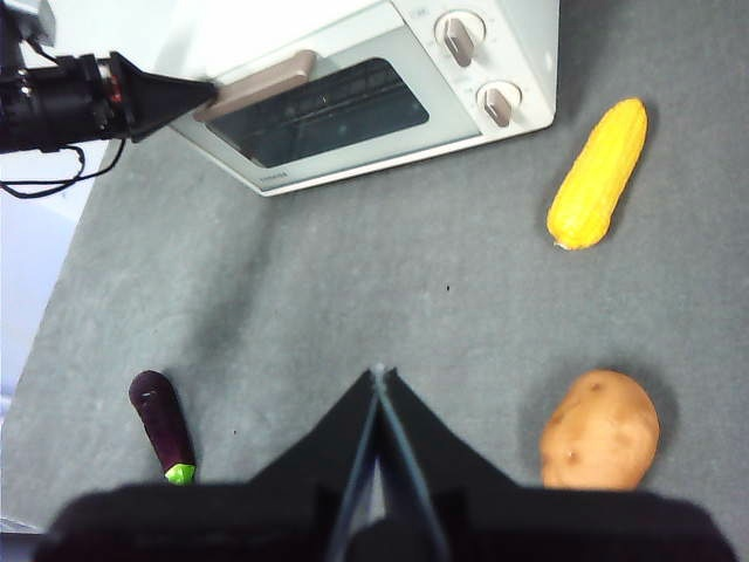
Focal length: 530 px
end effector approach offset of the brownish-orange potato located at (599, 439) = 15.0 centimetres
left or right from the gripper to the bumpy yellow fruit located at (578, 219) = right
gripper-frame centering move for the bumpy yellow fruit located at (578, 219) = 14.9 centimetres to the right and 3.1 centimetres down
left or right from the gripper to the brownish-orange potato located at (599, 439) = right
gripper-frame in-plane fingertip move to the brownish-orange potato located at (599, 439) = 13.2 centimetres to the right and 13.6 centimetres down
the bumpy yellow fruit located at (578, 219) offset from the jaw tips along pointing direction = 27.6 centimetres
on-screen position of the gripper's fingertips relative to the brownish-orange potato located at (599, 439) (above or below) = above
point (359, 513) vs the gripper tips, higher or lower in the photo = lower
